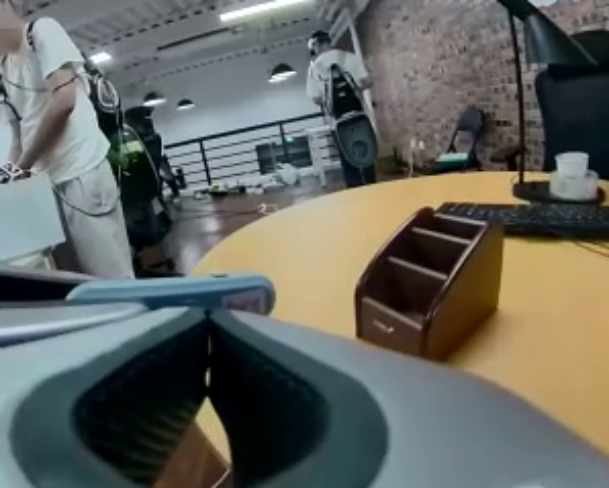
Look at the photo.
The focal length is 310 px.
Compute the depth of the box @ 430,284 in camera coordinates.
34 cm
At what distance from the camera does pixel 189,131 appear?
432 cm
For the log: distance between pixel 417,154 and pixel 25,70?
393 cm
